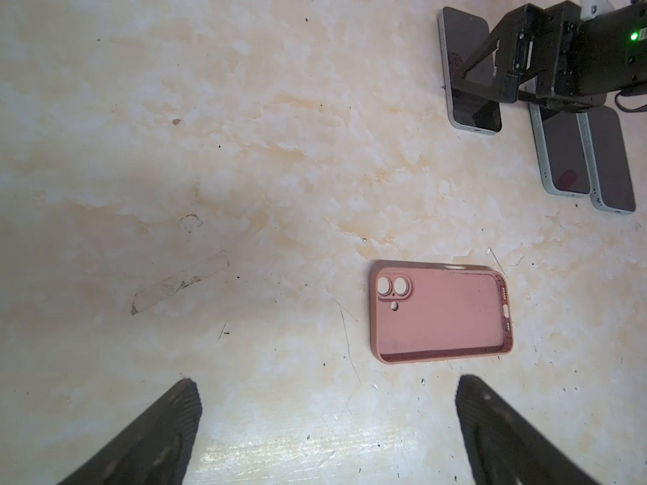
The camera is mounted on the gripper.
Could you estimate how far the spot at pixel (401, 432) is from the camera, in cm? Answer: 23.6 centimetres
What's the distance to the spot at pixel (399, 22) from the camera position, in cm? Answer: 31.8 centimetres
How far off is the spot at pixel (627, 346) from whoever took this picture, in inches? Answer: 13.3 inches
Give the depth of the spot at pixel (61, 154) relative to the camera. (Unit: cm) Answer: 19.7 centimetres
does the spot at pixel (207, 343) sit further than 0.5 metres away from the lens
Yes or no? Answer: no
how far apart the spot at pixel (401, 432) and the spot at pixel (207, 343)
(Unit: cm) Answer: 16.9 centimetres
